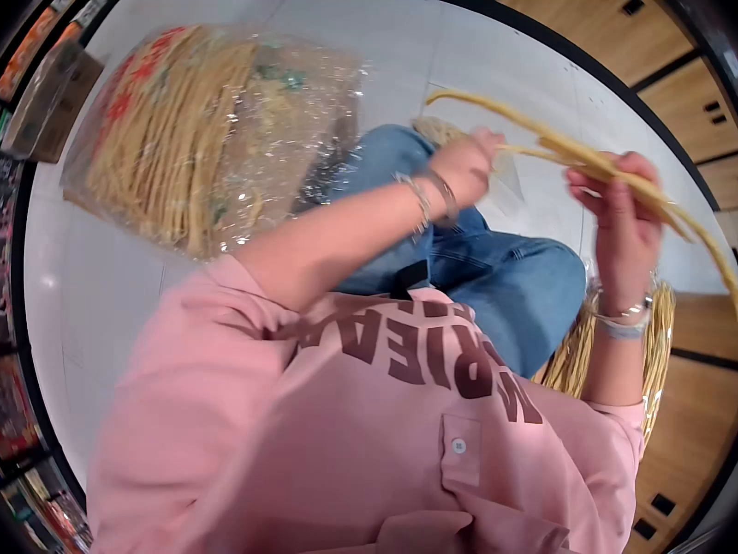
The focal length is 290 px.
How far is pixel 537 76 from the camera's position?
2.335 ft

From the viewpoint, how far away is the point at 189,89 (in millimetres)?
290

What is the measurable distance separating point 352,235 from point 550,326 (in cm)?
39.9

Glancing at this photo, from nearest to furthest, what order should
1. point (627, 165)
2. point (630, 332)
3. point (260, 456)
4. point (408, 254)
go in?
1. point (260, 456)
2. point (627, 165)
3. point (630, 332)
4. point (408, 254)

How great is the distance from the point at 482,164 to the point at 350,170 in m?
0.189

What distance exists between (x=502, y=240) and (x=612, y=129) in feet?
3.232

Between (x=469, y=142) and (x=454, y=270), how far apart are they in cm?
33.4

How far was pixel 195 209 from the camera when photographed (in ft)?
1.055

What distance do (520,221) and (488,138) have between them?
51.9 cm

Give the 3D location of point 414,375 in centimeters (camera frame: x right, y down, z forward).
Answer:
(3.2, 6.9, 19.0)

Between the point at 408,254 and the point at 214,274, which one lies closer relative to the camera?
the point at 214,274

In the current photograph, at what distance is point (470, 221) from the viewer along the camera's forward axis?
0.565 meters

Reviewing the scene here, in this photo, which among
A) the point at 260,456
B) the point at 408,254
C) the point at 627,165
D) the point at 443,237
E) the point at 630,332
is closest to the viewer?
the point at 260,456

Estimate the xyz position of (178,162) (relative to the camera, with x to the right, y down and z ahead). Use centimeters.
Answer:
(-26.6, -16.0, 30.9)

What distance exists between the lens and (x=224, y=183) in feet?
1.176

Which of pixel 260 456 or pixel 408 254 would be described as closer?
pixel 260 456

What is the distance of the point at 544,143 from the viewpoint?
168 millimetres

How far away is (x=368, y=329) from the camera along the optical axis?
203 mm

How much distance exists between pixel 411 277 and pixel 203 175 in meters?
0.345

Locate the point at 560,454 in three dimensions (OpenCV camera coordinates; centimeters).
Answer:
(15.2, 14.1, 15.4)

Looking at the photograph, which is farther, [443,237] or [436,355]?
[443,237]

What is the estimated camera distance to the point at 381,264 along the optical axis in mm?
406

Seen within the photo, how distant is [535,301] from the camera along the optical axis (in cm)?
42.2
